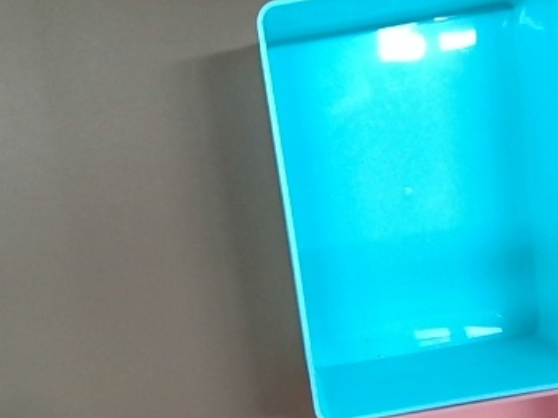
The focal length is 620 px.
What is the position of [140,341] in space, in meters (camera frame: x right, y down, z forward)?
(-0.127, 0.121, 0.545)

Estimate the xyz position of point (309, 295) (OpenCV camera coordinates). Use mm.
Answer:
(27, 80, 563)

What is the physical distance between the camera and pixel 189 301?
548 mm

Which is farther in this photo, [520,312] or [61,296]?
[520,312]

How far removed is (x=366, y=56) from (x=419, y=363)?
0.898ft

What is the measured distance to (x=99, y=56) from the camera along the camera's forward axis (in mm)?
521

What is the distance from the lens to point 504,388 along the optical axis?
484 millimetres

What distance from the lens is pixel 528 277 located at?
58.6 cm

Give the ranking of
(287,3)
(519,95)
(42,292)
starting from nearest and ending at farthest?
(287,3), (42,292), (519,95)

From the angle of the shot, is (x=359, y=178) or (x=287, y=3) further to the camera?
(x=359, y=178)

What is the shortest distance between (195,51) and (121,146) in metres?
0.103

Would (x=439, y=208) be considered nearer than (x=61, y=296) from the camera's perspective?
No

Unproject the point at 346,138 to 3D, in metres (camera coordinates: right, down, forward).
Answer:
(0.057, -0.061, 0.555)

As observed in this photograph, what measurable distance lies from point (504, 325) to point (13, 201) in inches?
18.20

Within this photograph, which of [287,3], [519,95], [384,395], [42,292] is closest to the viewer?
[287,3]

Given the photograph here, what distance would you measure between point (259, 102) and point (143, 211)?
139 millimetres

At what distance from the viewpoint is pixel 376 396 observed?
0.496 meters

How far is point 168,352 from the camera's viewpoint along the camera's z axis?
549 mm

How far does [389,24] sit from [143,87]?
0.216 metres

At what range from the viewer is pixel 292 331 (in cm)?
56.1

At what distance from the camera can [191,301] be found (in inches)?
21.57

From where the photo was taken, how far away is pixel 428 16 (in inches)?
21.69

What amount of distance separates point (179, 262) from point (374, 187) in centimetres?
18.6
